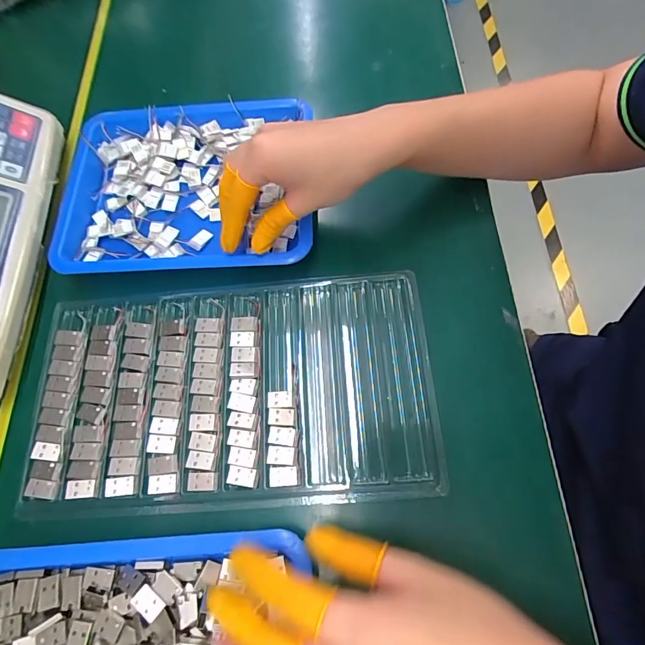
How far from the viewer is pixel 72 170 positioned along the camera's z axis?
371 millimetres

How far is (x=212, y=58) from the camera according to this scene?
2.201 feet

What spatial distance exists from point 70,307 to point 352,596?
305 millimetres

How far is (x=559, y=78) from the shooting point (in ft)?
1.029

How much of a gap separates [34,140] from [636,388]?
0.523 meters

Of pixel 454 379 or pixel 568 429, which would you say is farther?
pixel 568 429

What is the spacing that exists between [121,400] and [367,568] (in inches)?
8.13

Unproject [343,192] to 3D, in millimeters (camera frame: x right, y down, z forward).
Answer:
(14, -88, 278)

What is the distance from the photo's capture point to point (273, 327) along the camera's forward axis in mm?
317

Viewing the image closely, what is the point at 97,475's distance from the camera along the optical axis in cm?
28.6

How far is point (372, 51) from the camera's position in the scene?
42.0 cm

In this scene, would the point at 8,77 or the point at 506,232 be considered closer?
the point at 8,77

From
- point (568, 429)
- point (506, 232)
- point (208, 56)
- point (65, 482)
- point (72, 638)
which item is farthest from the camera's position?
point (506, 232)

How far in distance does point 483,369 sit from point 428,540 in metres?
0.131

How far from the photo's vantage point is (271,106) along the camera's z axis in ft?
1.238

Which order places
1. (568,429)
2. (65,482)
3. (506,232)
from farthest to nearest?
(506,232), (568,429), (65,482)

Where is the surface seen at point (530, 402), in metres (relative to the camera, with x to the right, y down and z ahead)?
(0.155, 0.059, 0.305)

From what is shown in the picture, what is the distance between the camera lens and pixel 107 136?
0.388 metres

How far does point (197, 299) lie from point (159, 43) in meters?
0.534

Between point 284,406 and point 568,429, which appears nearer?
point 284,406

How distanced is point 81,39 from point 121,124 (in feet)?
1.012

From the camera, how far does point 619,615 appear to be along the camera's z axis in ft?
1.090

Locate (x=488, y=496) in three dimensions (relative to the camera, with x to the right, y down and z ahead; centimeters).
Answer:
(11.9, 12.5, 29.4)
